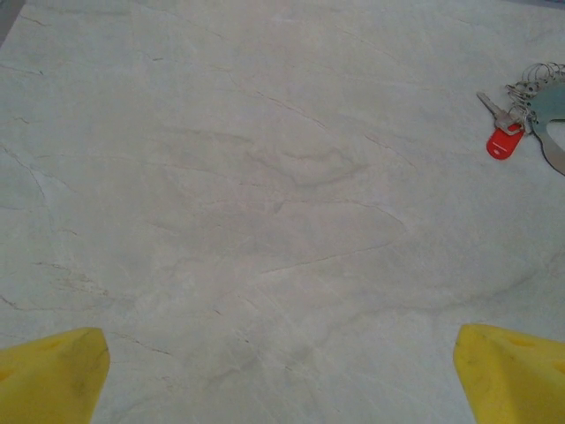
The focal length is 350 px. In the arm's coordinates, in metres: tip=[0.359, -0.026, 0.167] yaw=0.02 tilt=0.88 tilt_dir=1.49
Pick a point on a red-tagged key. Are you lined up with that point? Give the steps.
Red-tagged key: pixel (504, 140)
Where the gripper would land if lowered straight down: (253, 358)
Gap right in the picture ≈ 0.222 m
Gap up in the picture ≈ 0.180 m
Picture right, in the arm's axes = (cos(yaw), sin(yaw)) = (cos(0.02), sin(0.02)) = (1.000, 0.020)
Picture up, in the arm's axes = (-sin(yaw), cos(yaw)) = (-0.020, 1.000)
Move = gap right · picture right + gap up · picture up = 0.222 · (1.000, 0.020) + 0.180 · (-0.020, 1.000) = (0.218, 0.184) m
Goal = tip + move = (0.359, -0.026) + (0.218, 0.184) = (0.577, 0.158) m
Length of the move = √(0.218² + 0.184²) = 0.285 m
Lined up (within 0.02 m)? 0.285 ≥ 0.02, so no
